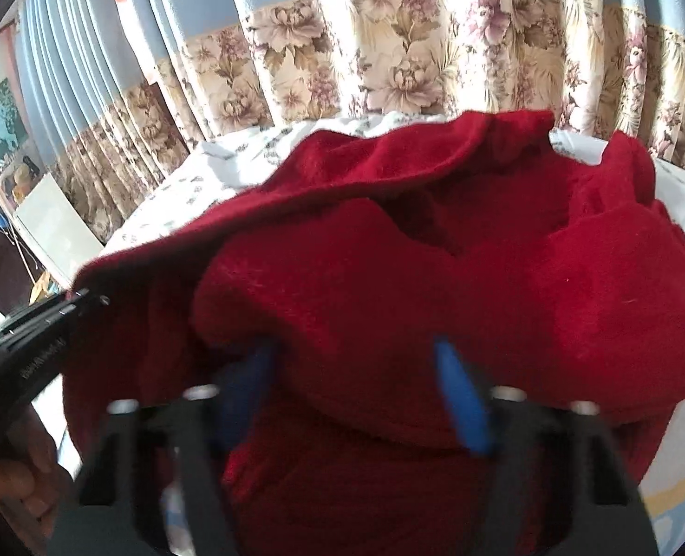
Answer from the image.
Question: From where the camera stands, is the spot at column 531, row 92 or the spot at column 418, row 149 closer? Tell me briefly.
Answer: Looks like the spot at column 418, row 149.

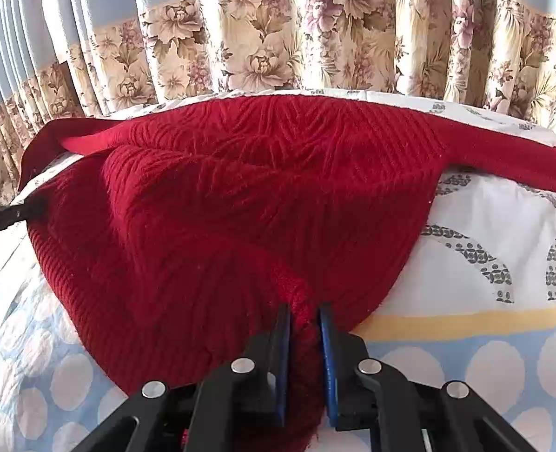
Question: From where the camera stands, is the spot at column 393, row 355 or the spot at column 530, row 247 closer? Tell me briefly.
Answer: Looks like the spot at column 393, row 355.

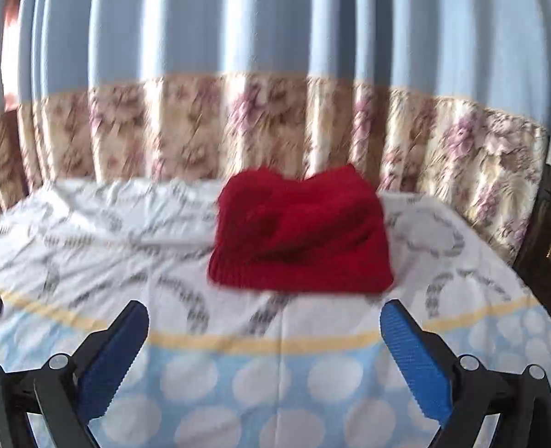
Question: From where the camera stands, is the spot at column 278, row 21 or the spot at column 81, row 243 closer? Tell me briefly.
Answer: Looks like the spot at column 81, row 243.

